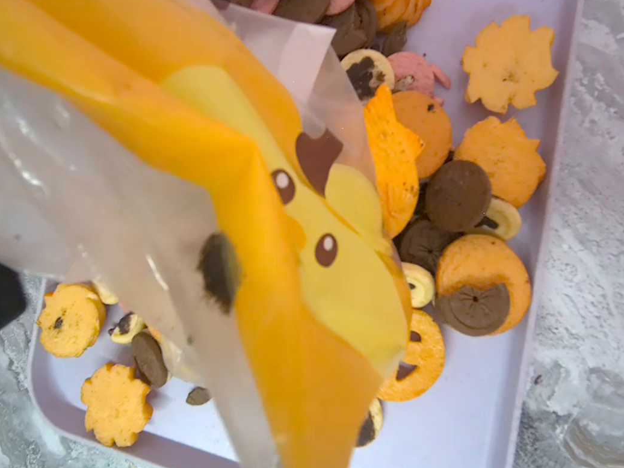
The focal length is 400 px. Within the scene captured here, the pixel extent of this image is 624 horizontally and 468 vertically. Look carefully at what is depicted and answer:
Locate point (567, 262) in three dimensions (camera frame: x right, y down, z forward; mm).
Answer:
(125, 13, 205)

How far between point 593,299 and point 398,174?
4.54 inches

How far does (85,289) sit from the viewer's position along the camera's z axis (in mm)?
236

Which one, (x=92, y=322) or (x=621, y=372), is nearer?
(x=621, y=372)

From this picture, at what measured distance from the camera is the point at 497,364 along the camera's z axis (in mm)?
205

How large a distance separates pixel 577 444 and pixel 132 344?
0.23 meters

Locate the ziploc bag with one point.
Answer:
(106, 132)

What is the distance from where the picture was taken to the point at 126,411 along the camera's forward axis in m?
0.23

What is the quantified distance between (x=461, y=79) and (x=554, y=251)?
0.09 meters

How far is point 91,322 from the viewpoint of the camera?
0.23 metres

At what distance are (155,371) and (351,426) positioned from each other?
0.17 meters

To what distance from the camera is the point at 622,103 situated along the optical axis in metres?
0.20

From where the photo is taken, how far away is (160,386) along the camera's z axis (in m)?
0.24

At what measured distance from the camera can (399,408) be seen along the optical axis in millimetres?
213

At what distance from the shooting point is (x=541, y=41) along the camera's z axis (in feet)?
0.63

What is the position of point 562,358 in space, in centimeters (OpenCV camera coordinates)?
(12.1, 5.6, 20.3)

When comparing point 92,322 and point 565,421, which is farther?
point 92,322

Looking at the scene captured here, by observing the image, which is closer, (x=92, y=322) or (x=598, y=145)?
(x=598, y=145)
